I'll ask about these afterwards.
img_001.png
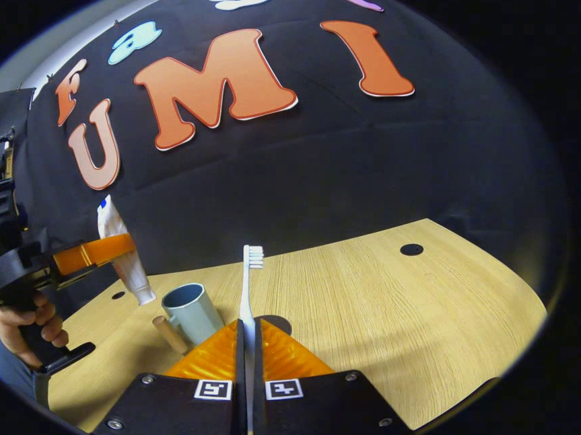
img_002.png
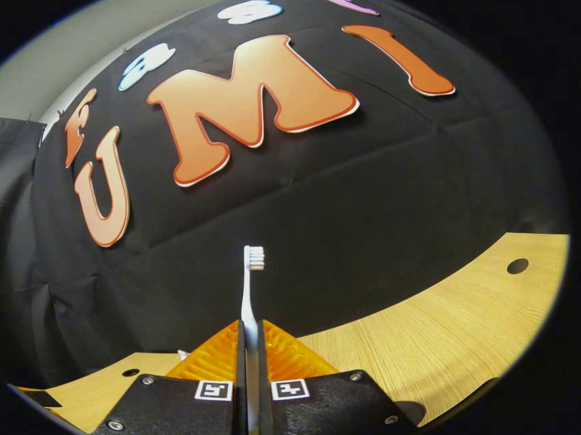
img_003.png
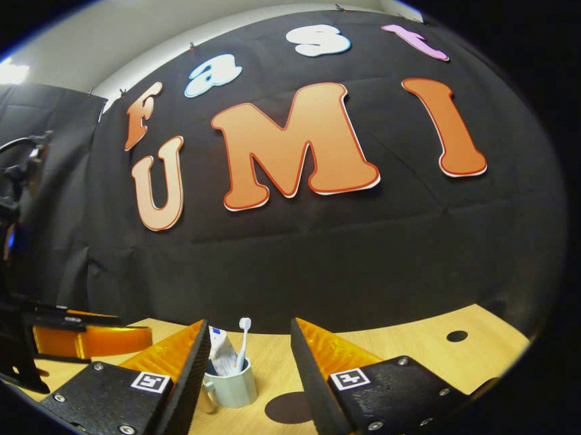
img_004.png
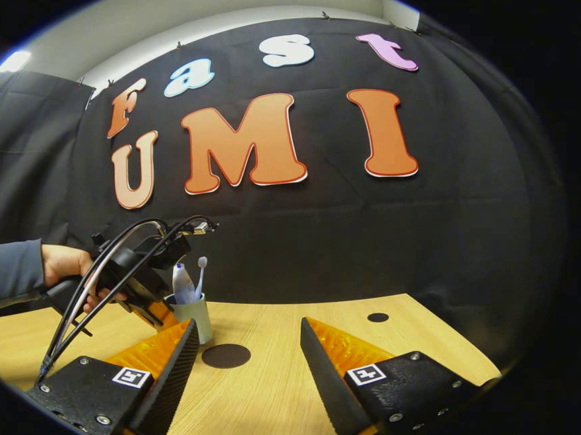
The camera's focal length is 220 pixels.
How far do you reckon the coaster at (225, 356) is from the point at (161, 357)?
~11.2 inches
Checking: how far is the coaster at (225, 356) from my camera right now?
~11.3 inches
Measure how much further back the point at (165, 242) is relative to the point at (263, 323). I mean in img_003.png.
~2.9 inches
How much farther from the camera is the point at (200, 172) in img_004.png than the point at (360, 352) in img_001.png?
14.0 inches
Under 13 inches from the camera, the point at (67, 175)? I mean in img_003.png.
No
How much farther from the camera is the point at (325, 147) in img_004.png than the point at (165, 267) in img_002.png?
5.6 inches
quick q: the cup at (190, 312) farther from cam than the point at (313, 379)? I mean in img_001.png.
Yes
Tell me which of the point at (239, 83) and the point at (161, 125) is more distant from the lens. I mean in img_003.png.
The point at (161, 125)
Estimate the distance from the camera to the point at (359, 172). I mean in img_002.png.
~12.3 inches
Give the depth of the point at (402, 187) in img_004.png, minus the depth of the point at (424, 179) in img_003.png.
4.6 inches
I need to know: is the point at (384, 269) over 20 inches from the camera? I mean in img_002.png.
No
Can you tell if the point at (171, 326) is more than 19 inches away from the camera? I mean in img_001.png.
No
